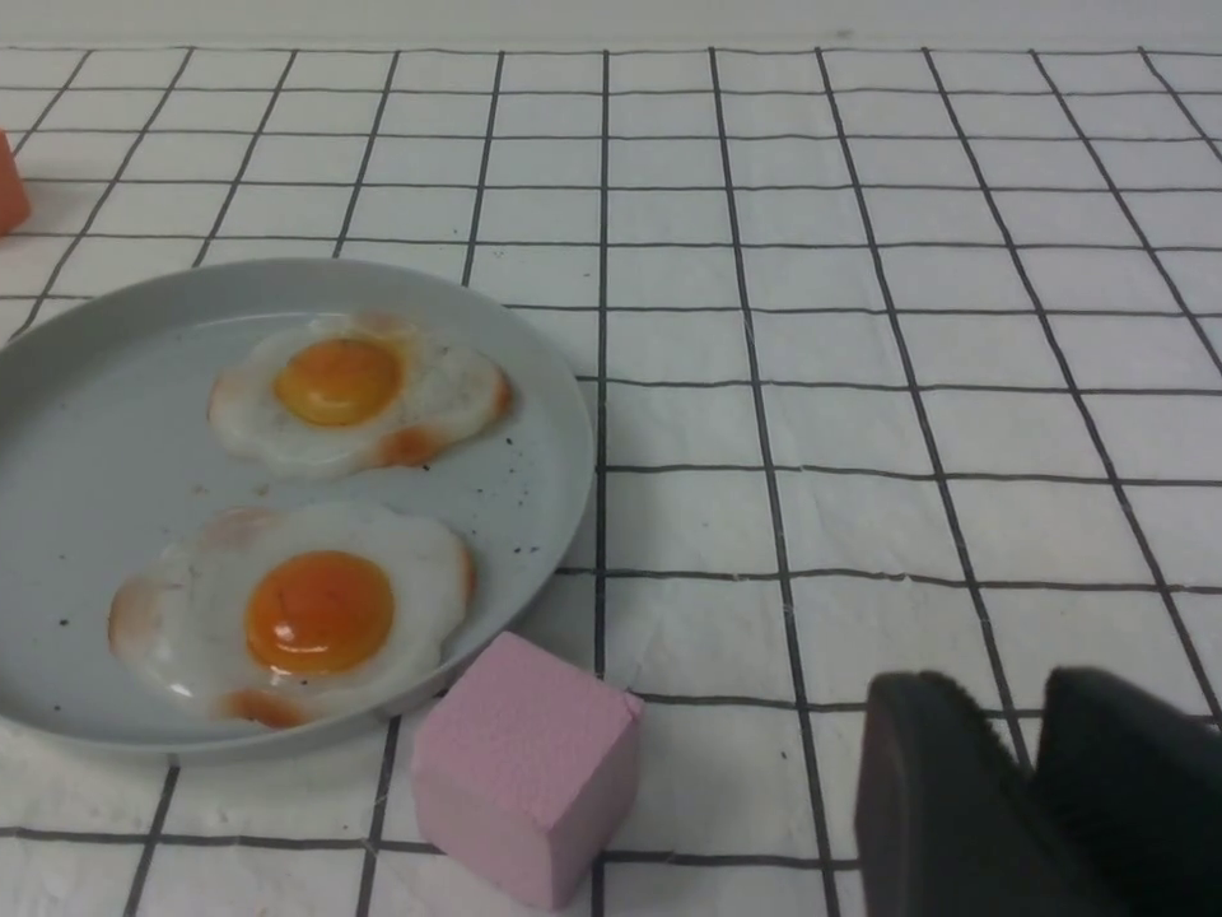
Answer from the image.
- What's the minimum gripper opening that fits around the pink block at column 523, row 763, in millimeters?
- I'd say 47 millimeters.
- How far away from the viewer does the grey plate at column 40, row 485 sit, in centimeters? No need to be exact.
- I'd estimate 33 centimeters.
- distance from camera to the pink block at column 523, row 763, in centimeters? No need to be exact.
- The pink block at column 523, row 763 sits about 22 centimeters away.
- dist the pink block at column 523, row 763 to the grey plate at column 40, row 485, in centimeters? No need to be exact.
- Just about 18 centimeters.
